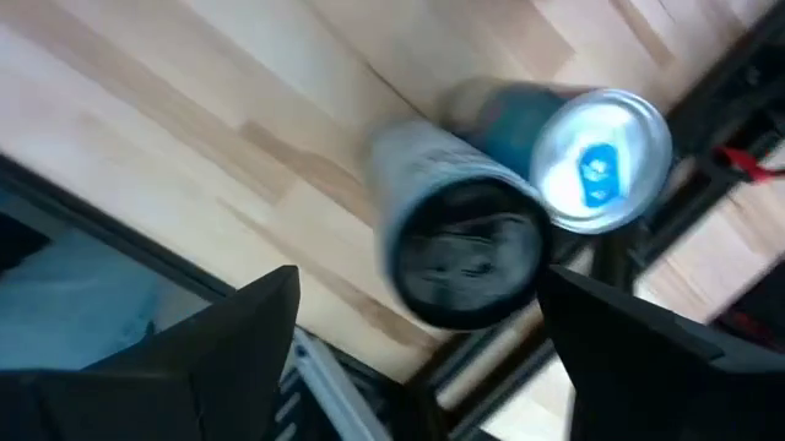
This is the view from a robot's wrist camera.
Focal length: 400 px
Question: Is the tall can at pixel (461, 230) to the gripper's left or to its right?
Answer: Right.

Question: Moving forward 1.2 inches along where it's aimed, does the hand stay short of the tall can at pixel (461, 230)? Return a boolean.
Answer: False

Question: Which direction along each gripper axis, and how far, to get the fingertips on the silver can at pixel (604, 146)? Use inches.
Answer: 2.6 inches to the right; 1.2 inches up; 1.8 inches forward.

